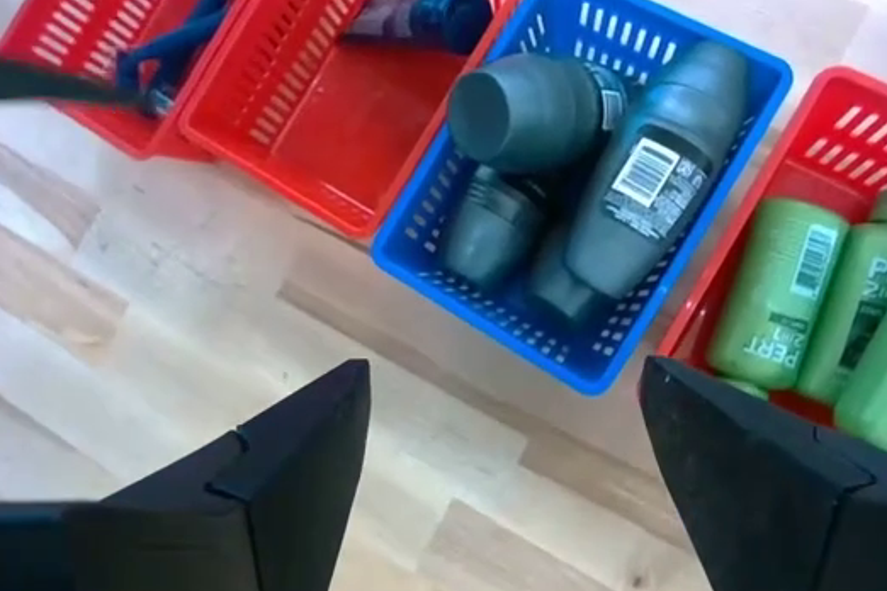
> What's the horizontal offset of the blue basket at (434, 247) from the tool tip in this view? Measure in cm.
2.6 cm to the left.
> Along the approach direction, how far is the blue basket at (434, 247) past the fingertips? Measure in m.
0.156 m.
